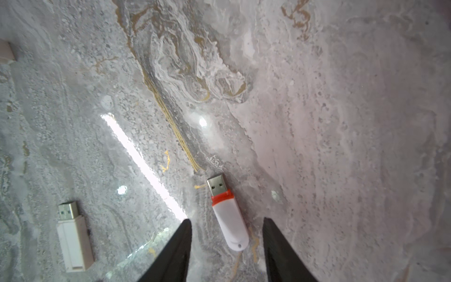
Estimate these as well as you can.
how far is the usb drive seen at <226, 209> in front of gripper along the direction its pointing
(in centimetres) Answer: 2.0 centimeters
